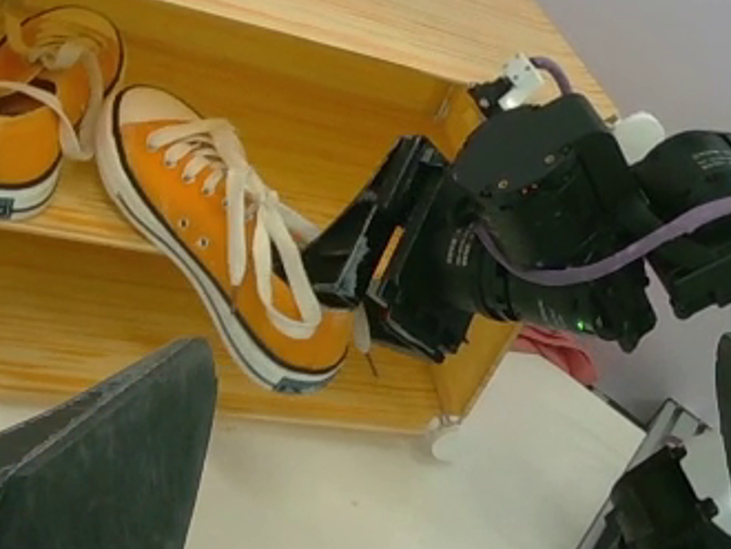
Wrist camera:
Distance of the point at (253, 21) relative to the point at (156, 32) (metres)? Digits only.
0.308
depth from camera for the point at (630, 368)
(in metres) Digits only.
0.929
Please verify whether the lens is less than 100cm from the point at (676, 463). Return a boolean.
True
